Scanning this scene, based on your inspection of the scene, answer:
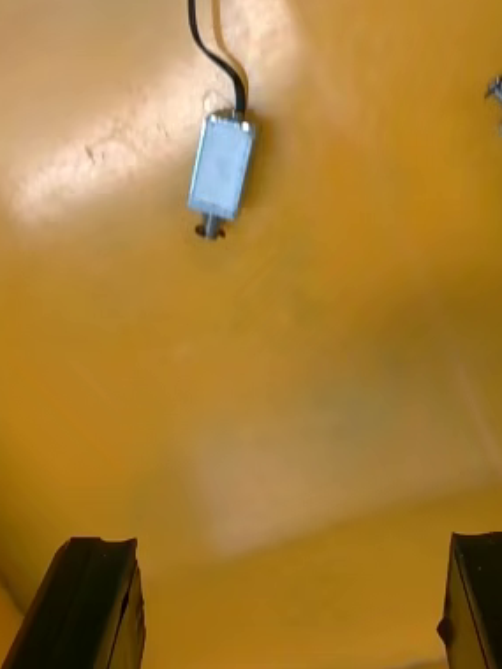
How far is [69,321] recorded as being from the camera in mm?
181

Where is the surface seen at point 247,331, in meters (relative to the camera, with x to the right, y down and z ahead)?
(-0.001, -0.001, 0.173)

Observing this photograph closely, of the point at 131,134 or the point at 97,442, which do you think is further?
the point at 97,442

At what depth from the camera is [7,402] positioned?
0.20 meters

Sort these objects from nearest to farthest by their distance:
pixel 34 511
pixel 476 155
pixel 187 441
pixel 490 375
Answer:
pixel 476 155 < pixel 490 375 < pixel 187 441 < pixel 34 511

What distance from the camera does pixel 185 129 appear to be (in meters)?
0.15

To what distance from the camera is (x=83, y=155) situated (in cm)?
16.0

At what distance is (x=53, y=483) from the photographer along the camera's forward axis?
0.675 ft

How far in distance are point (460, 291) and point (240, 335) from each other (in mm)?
54

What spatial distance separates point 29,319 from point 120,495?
0.184ft

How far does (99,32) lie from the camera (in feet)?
0.48

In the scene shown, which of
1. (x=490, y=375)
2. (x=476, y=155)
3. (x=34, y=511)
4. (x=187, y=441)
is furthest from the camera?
(x=34, y=511)

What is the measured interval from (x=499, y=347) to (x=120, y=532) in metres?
0.12

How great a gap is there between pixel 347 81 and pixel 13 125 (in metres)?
0.08

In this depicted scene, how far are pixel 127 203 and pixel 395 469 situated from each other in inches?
3.73

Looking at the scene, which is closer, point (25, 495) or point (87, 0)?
point (87, 0)

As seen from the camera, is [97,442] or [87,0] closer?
[87,0]

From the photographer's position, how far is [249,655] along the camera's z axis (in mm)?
221

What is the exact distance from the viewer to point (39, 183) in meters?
0.17

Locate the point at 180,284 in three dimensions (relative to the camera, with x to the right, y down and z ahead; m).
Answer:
(-0.017, -0.013, 0.170)

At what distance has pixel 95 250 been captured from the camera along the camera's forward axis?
0.560 ft

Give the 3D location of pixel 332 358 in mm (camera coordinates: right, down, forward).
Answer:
(20, 5, 171)

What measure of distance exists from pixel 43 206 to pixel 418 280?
0.299 feet
